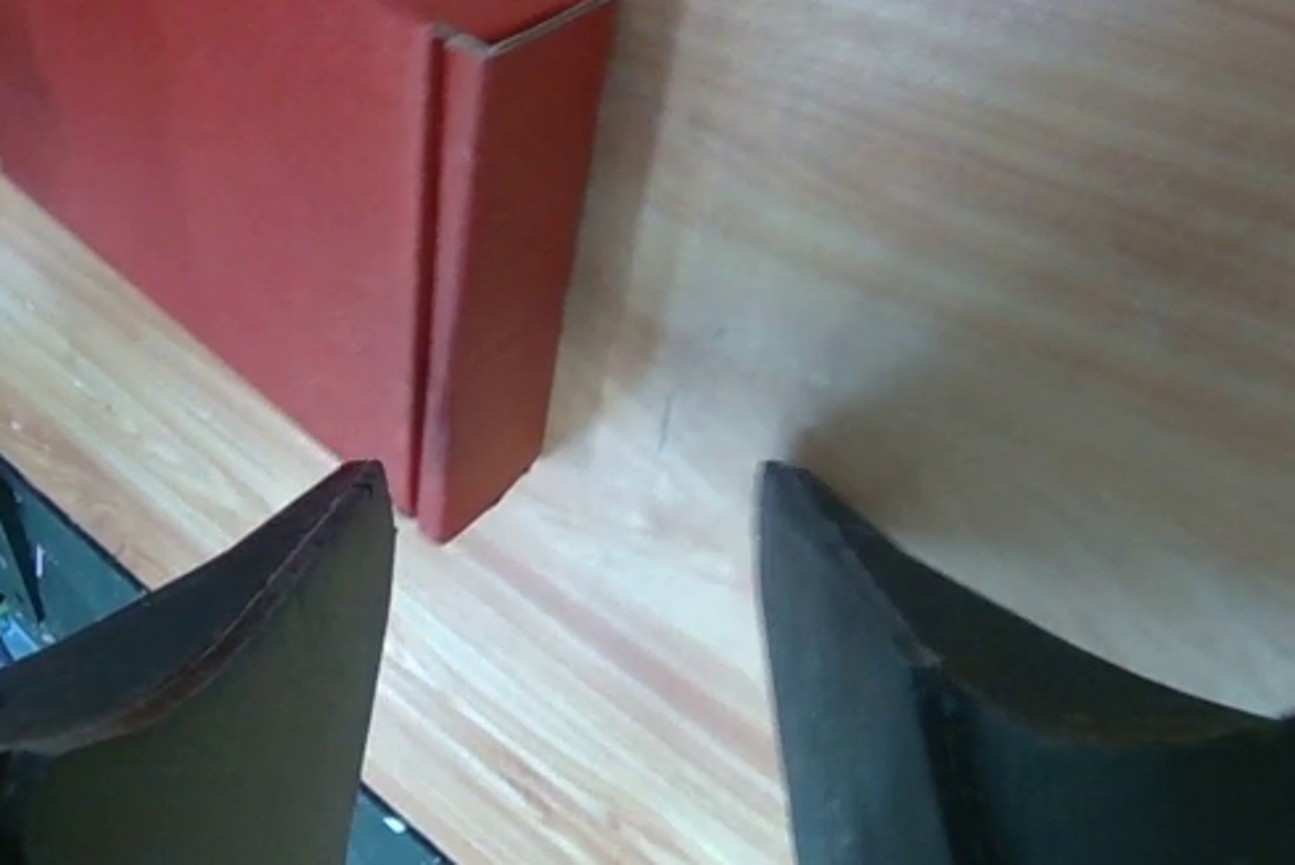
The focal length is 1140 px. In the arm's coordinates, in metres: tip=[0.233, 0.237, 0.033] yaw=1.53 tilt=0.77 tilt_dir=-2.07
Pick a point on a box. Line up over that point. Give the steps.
Box: pixel (284, 70)
Going straight down, the gripper lands at: (638, 415)
Gap right in the picture: about -0.035 m
Gap up in the picture: about 0.051 m
Picture right, in the arm's axes = (cos(yaw), sin(yaw)) = (cos(1.53), sin(1.53)) = (0.041, 0.999)
Picture up, in the arm's axes = (-sin(yaw), cos(yaw)) = (-0.999, 0.041)
Move = gap right * picture right + gap up * picture up = -0.035 * (0.041, 0.999) + 0.051 * (-0.999, 0.041) = (-0.052, -0.033) m
Goal = tip + move = (0.233, 0.237) + (-0.052, -0.033) = (0.181, 0.204) m
Length of the move = sqrt((-0.052)^2 + (-0.033)^2) = 0.062 m
Lined up to begin with (within 0.02 m)? 0.062 >= 0.02, so no
